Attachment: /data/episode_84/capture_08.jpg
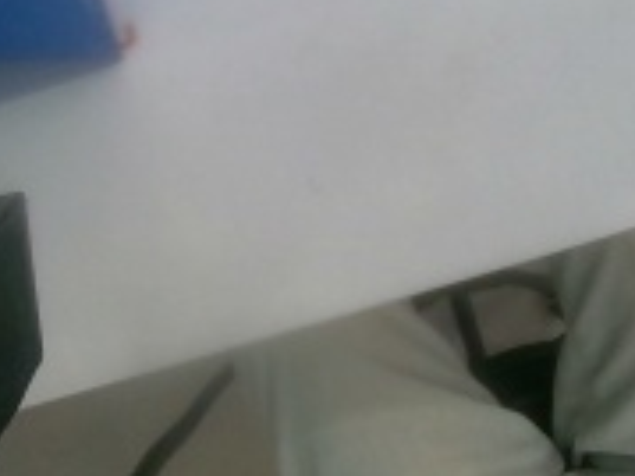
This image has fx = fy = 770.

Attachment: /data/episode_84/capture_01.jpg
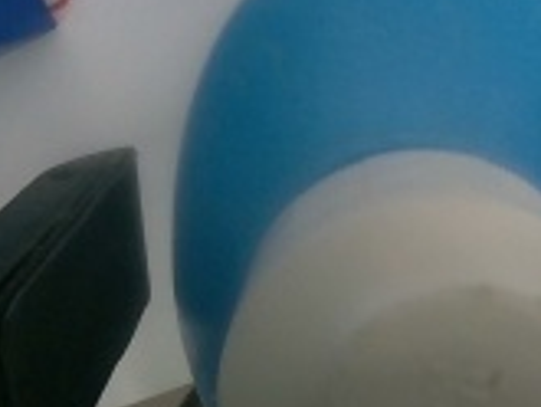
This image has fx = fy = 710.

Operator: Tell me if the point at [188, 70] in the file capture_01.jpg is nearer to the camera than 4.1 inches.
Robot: No
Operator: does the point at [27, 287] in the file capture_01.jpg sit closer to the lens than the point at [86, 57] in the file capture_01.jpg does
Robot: Yes
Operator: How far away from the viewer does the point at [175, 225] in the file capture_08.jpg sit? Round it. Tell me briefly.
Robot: Roughly 13 inches from the viewpoint.
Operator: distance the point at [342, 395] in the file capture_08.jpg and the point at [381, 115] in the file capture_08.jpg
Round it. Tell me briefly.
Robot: Roughly 9 inches.
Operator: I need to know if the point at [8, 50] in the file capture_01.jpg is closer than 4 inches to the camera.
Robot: No
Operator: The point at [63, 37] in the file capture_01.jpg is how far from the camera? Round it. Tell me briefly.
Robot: Depth: 9 inches.
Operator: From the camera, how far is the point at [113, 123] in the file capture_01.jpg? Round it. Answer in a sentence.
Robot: The point at [113, 123] in the file capture_01.jpg sits about 10 inches away.
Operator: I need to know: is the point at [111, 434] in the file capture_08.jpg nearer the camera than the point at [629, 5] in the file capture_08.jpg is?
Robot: No
